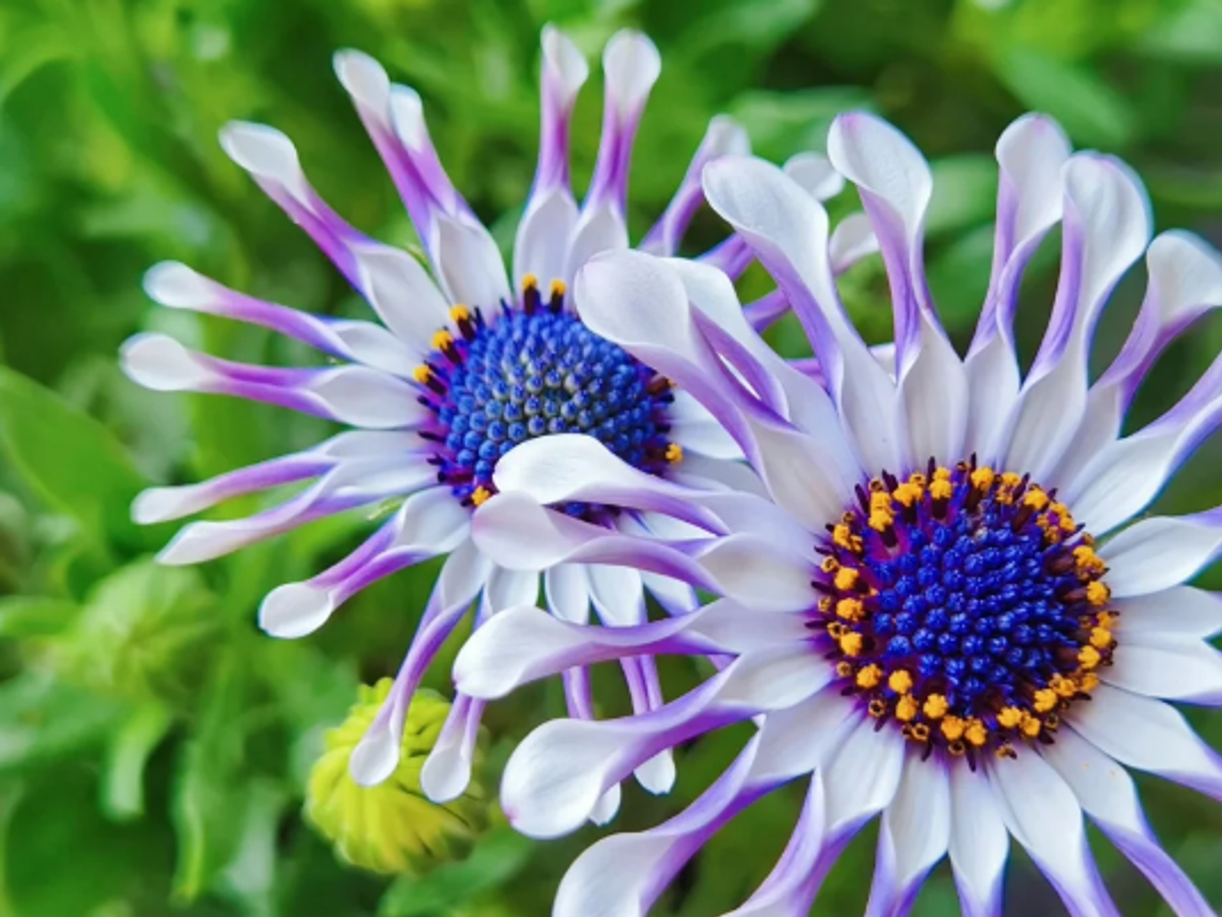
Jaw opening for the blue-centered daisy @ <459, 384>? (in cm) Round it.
5cm
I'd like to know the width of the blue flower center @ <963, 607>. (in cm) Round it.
2cm
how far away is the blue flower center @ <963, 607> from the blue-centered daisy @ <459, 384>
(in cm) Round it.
3cm
